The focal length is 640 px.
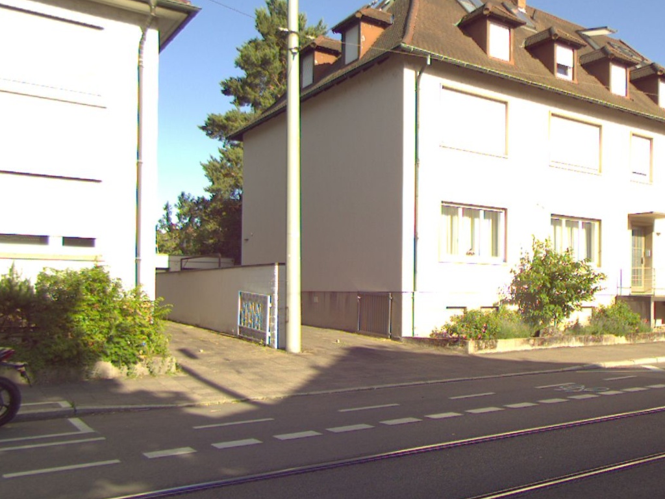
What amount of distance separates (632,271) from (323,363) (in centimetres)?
1511

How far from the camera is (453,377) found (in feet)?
37.8

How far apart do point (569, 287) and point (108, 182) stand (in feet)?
42.1

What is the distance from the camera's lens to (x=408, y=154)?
17.2m

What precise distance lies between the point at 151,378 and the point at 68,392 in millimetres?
1564

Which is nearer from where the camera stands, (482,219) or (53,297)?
(53,297)

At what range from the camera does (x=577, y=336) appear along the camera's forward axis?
17.6 meters

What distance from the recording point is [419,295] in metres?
17.2

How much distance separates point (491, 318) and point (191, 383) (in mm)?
8549

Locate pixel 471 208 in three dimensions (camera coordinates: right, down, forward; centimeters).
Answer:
(419, -118, 1901)

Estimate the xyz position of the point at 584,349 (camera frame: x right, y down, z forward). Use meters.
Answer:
(6.48, 2.45, 15.89)

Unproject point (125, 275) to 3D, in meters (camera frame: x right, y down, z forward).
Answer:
(-4.19, 0.51, 13.37)

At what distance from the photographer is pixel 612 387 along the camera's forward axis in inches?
386

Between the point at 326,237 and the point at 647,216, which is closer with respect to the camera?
the point at 326,237

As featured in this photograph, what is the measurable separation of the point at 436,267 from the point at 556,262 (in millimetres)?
3482

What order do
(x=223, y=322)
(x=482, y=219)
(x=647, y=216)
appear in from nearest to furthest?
(x=223, y=322) → (x=482, y=219) → (x=647, y=216)

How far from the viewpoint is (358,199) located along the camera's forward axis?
1872cm

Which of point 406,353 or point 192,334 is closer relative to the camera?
point 406,353

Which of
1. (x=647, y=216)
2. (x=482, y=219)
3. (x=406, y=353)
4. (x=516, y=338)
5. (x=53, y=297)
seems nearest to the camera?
(x=53, y=297)

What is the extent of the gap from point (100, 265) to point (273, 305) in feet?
14.8

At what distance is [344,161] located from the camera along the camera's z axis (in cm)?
1947

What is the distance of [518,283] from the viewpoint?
63.0 ft

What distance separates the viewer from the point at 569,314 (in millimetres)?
20404
